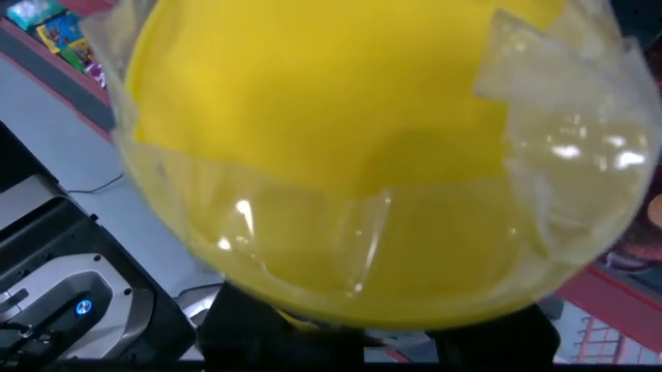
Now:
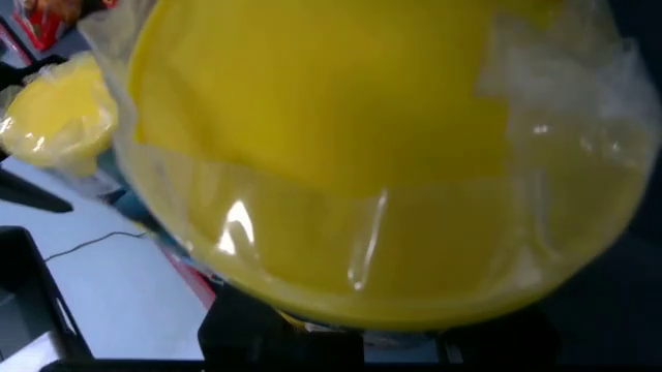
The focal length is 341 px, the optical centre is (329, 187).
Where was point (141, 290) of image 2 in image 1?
hidden
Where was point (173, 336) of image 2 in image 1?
hidden
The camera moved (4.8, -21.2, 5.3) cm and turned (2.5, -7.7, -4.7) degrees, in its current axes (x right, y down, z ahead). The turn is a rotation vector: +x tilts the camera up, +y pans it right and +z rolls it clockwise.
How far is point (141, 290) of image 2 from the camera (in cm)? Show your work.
Same point in image 1: hidden, so can't triangulate
Estimated depth ≈ 138.7 cm
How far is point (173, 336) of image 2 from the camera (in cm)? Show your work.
Same point in image 1: hidden, so can't triangulate
Estimated depth ≈ 128.1 cm
